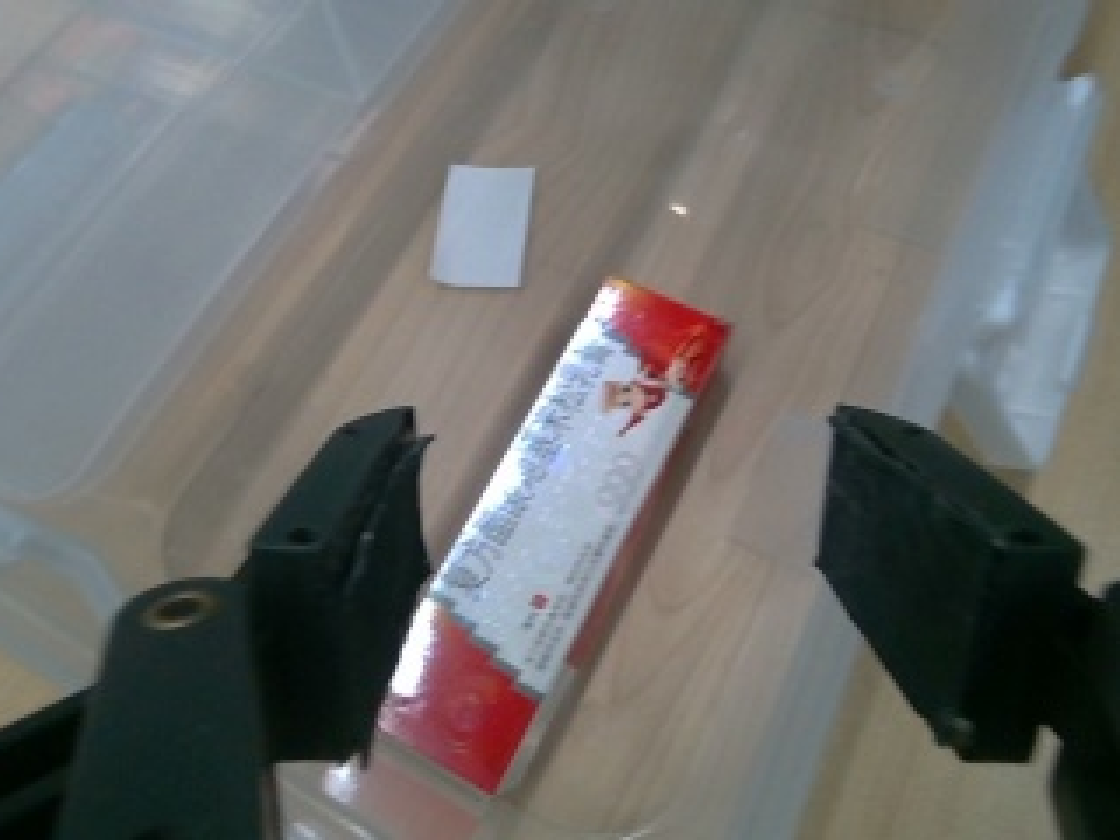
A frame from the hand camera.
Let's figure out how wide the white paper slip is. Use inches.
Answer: 1.2 in
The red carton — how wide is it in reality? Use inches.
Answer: 1.6 in
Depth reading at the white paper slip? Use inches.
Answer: 10.8 in
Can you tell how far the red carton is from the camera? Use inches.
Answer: 7.6 in
